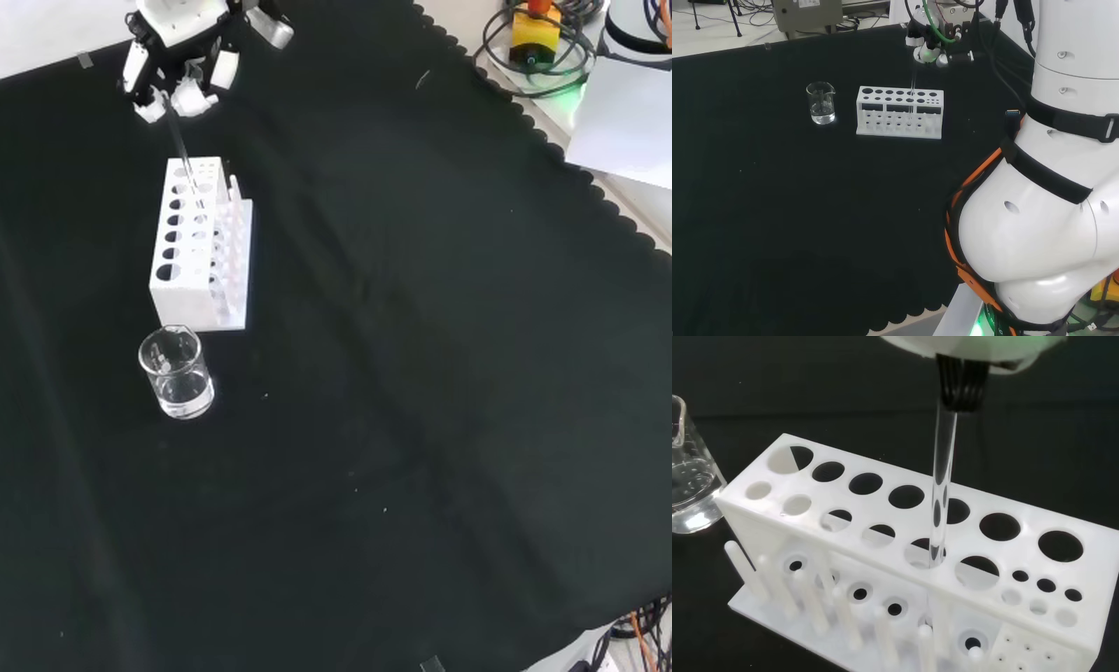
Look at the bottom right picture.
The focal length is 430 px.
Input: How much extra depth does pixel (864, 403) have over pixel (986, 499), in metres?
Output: 0.231 m
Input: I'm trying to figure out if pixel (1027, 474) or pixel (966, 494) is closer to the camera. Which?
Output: pixel (966, 494)
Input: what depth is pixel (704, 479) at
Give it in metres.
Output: 0.350 m
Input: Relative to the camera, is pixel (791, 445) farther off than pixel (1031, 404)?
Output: no
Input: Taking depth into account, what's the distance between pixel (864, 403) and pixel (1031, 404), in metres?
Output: 0.178 m
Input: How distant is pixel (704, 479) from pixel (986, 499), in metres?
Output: 0.235 m
